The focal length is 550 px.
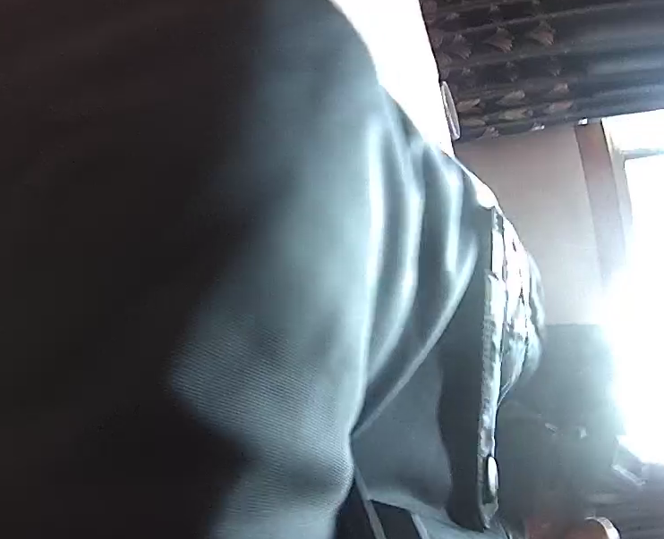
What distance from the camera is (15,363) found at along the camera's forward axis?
0.063 meters

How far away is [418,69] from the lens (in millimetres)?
624

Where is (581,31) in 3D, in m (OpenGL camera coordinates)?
(1.173, 1.092, -2.170)

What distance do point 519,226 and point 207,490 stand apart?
2.441 metres

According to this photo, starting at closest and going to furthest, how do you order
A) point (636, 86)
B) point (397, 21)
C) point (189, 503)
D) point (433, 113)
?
point (189, 503)
point (397, 21)
point (433, 113)
point (636, 86)

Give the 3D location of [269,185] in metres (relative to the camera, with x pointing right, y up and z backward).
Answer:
(-0.008, 0.011, -0.073)

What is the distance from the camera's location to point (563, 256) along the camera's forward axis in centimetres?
225.6

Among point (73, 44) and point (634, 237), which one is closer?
point (73, 44)

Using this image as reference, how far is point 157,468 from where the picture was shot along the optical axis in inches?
2.45

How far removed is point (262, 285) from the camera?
0.236 feet

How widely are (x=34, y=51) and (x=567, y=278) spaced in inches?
95.69

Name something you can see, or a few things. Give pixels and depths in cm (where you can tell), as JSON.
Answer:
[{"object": "metal snap", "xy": [489, 471]}, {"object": "dark patterned curtain", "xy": [600, 18], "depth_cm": 213.0}]

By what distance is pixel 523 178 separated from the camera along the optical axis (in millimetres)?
2339

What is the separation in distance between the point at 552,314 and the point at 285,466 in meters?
2.404

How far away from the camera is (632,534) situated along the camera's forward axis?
1923 millimetres

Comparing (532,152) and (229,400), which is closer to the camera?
(229,400)

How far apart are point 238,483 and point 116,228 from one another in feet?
0.119

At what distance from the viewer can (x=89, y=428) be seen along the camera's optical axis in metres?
0.061
